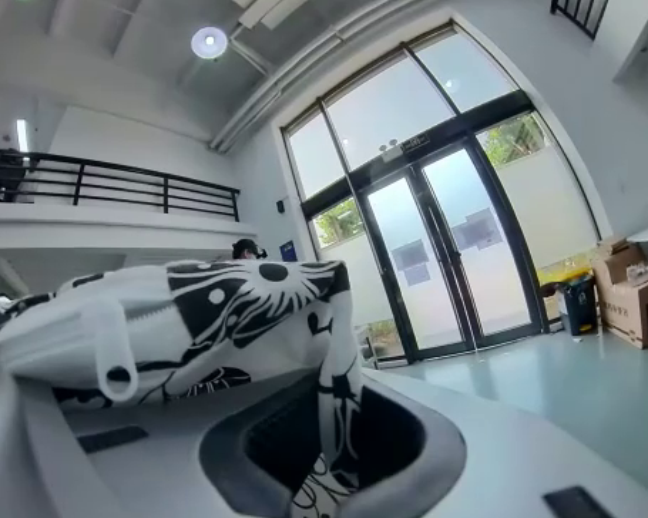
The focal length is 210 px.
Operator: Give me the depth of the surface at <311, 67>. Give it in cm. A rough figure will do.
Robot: Roughly 287 centimeters from the viewpoint.
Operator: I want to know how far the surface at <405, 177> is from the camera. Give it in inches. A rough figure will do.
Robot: It's about 99 inches away.
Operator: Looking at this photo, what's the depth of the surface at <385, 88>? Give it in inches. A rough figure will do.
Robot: It's roughly 104 inches from the lens.
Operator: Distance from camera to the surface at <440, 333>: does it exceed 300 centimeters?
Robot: nope
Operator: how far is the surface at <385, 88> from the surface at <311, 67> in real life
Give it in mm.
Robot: About 1287 millimeters, straight-line.
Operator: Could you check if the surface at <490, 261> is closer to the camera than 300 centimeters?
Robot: yep
